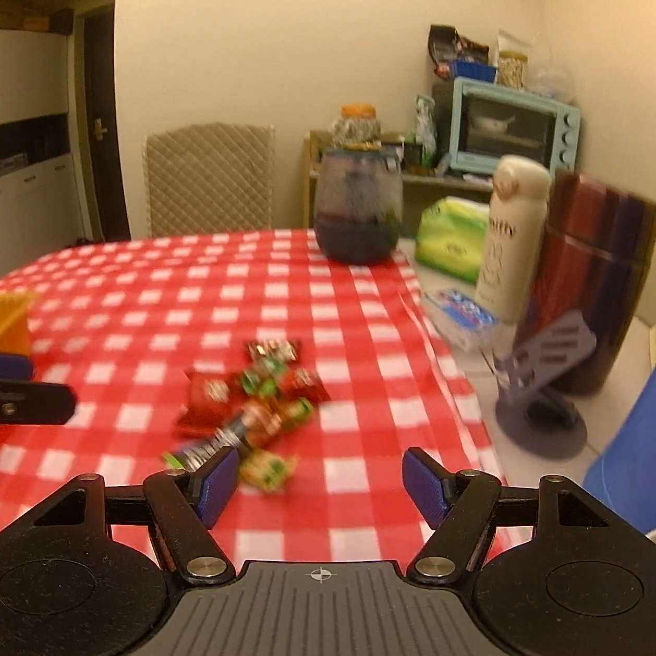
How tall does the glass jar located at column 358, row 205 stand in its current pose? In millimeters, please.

150 mm

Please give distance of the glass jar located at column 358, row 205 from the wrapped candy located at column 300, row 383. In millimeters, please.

296 mm

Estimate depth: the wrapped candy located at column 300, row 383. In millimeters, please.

300 mm

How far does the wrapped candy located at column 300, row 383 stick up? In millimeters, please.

16 mm

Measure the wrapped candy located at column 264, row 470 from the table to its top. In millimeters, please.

16 mm

